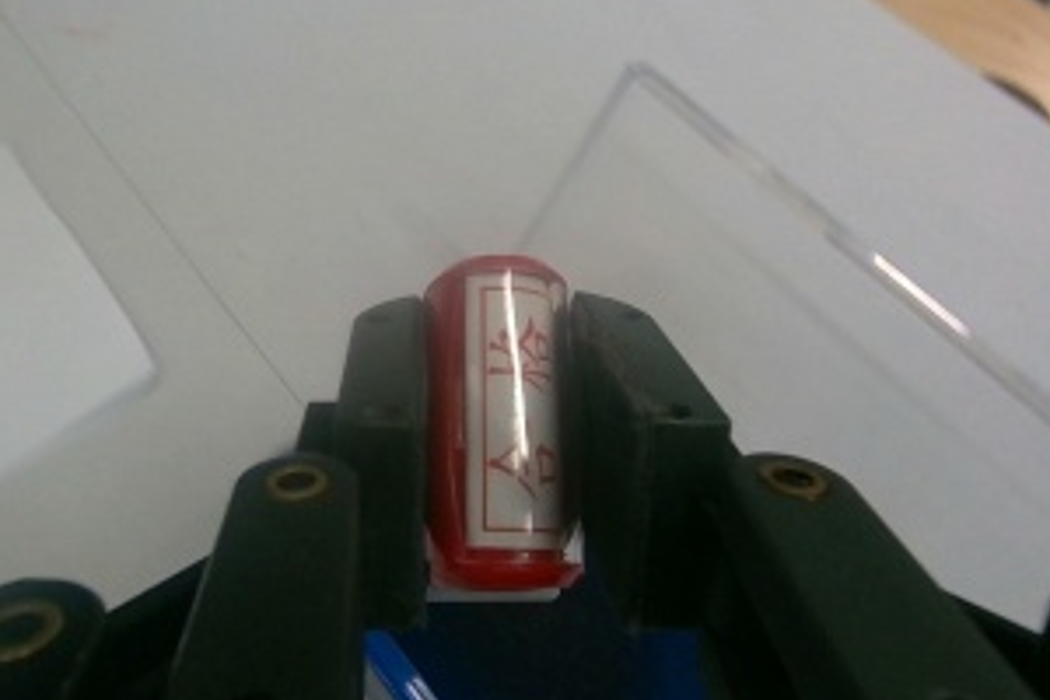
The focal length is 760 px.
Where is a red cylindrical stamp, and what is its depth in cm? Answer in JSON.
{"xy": [495, 299], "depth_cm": 9.5}
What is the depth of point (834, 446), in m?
0.226
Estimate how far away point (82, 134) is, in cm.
26.2
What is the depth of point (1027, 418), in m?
0.235
